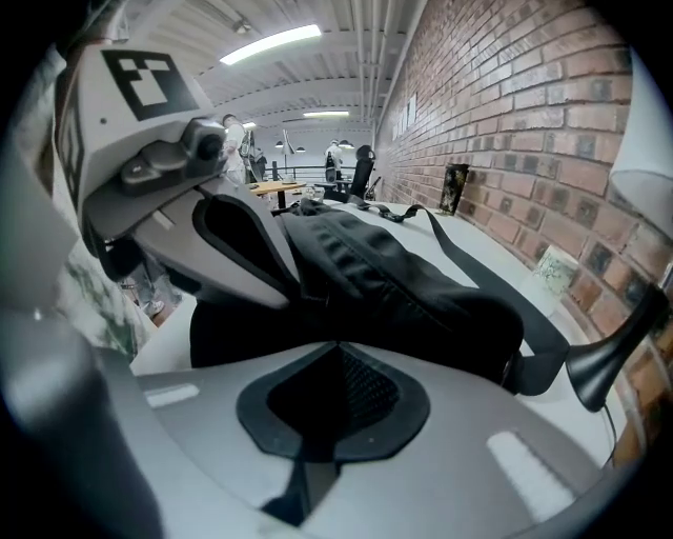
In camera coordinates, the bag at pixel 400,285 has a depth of nine centimetres.
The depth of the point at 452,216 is fifty-three centimetres.
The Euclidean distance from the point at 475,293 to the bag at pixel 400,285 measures five centimetres.
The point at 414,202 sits one hundred ten centimetres from the camera.
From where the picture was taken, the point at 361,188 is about one hundred sixty-four centimetres away.
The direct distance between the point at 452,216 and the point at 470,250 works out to thirty-four centimetres.
